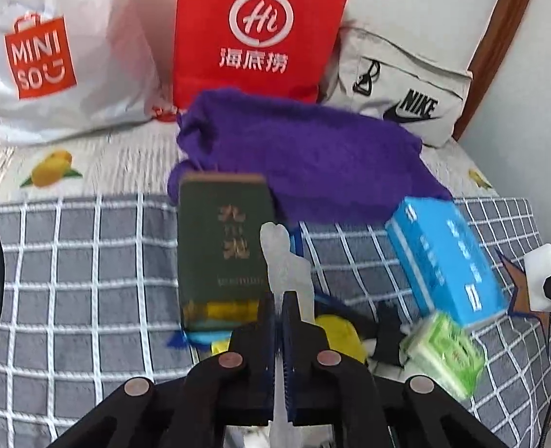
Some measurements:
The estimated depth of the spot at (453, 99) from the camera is 48.4 cm.
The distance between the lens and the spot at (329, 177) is 37.5 cm.
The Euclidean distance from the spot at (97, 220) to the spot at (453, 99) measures 62.4 cm.
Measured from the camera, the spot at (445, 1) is 45.2 cm away.
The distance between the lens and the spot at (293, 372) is 7.3 cm.
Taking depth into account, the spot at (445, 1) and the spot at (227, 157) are 62.3 cm apart.
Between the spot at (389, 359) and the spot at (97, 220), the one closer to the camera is the spot at (389, 359).
